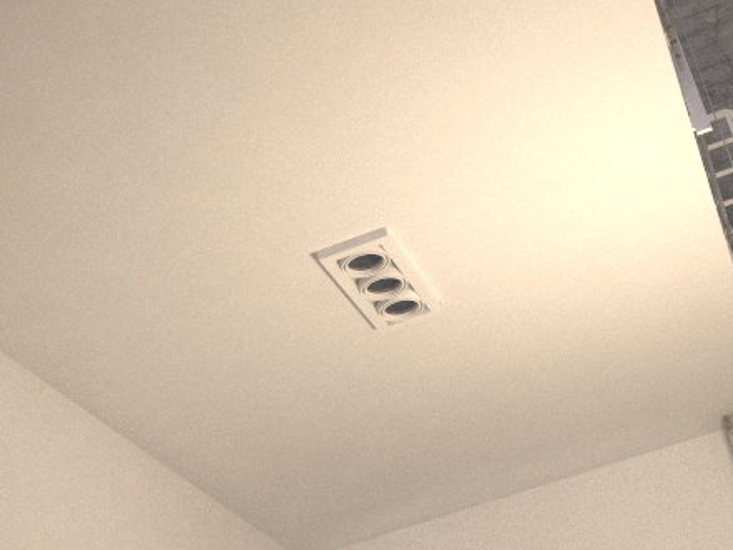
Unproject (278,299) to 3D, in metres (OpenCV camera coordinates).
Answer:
(-0.31, 0.09, 5.24)

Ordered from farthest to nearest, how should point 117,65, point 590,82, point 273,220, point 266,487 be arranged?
point 266,487 > point 273,220 > point 590,82 > point 117,65

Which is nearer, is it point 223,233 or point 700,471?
point 223,233

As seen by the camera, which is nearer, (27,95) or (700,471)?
(27,95)

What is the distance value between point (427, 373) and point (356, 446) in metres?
0.67

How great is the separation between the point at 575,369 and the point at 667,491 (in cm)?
120

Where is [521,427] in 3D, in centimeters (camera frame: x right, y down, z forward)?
(70, 69, 663)

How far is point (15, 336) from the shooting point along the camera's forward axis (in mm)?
5117

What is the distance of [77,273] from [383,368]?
149 centimetres

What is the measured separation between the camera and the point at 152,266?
490 cm

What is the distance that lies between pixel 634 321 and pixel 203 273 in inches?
74.2

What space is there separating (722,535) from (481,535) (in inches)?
46.0

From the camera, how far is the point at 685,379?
21.4 feet

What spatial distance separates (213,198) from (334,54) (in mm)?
732

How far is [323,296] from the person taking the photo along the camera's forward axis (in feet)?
17.3

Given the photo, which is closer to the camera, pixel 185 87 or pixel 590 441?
pixel 185 87

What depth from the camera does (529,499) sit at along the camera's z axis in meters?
7.28

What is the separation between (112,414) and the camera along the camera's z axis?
5.76 meters

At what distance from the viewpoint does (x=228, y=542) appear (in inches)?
262

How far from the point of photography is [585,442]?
22.7 ft

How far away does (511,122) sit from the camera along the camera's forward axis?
458cm

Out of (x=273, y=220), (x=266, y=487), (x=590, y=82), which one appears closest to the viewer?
(x=590, y=82)

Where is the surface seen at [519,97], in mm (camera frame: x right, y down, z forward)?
(462, -538, 4479)
